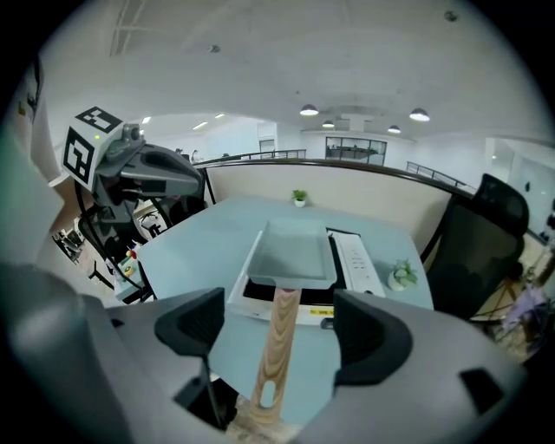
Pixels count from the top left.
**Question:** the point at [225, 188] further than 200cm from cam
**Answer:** No.

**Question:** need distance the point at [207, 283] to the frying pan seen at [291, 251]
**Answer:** 28.1cm.

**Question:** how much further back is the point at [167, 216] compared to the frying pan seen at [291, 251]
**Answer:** 54.3cm.

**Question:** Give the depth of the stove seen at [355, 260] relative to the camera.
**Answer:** 30.4cm.

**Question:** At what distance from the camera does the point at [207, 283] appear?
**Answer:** 35.6cm.

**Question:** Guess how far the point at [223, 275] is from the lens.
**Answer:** 38.3cm.

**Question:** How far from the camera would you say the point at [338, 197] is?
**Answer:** 68.8cm.

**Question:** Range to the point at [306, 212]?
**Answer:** 72.0cm.

